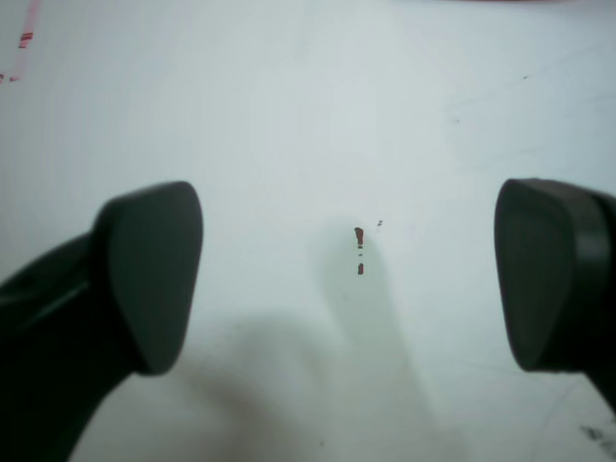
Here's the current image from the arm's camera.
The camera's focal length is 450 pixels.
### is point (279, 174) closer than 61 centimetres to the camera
Yes

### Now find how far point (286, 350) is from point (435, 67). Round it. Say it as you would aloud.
Eighteen centimetres

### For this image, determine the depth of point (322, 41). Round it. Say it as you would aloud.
Twenty-nine centimetres

